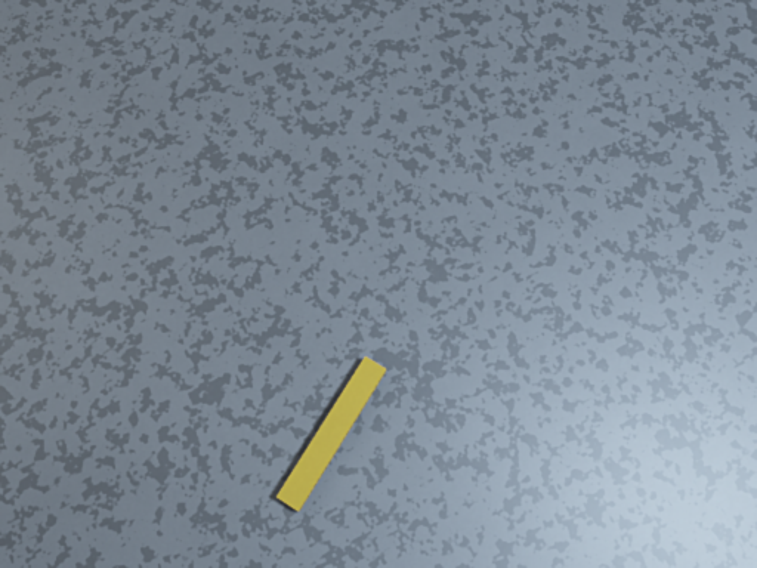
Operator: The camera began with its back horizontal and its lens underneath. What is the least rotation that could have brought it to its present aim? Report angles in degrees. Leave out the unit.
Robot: 18
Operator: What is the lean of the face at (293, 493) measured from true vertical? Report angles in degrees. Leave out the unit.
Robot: 90
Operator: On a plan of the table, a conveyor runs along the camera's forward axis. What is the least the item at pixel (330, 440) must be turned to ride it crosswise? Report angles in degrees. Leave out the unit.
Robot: 58
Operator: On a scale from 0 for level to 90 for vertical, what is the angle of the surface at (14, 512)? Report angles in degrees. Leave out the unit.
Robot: 0
